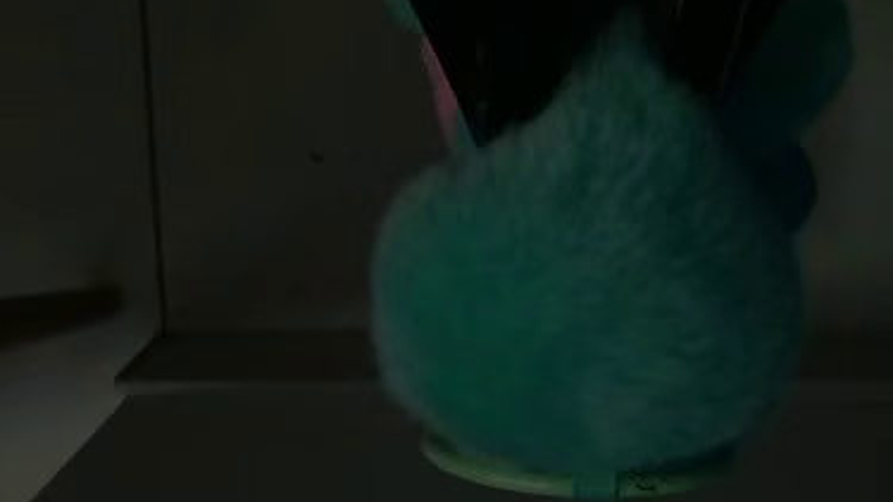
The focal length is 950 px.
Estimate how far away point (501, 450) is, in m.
0.089
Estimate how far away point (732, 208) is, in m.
0.078
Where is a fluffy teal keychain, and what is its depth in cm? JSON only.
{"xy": [586, 286], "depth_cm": 7.7}
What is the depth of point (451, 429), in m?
0.091
